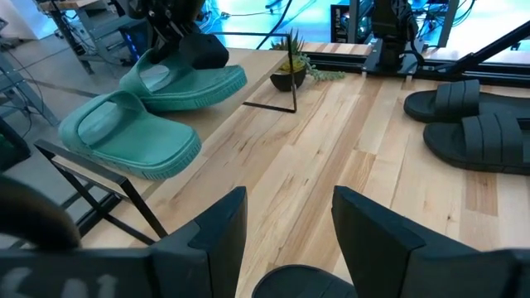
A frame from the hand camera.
**Quick one: is the teal slide located at [146, 145] leftward of the tool tip?**
yes

**How far forward of the tool tip is the teal slide located at [146, 145], along the tool axis? Tell me briefly.**
8.5 in from the fingertips.

